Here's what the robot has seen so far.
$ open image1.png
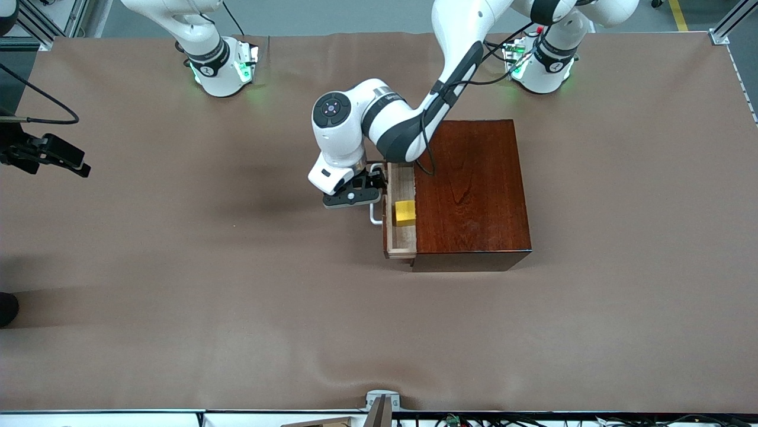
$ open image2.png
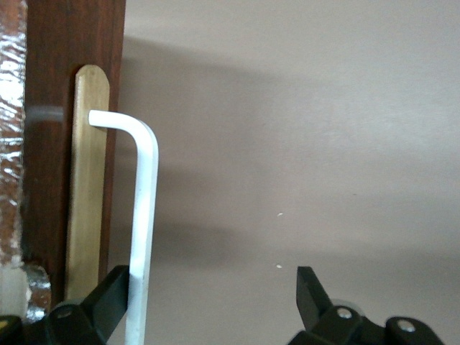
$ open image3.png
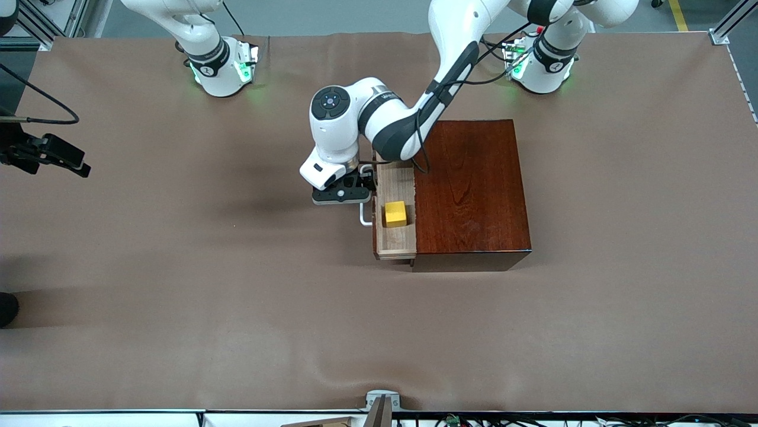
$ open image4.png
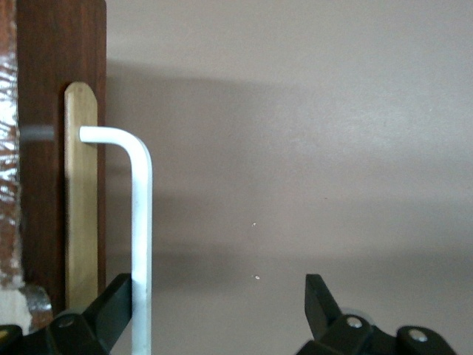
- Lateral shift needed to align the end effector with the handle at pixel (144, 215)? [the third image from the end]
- 0.032 meters to the left.
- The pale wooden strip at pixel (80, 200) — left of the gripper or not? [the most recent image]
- Yes.
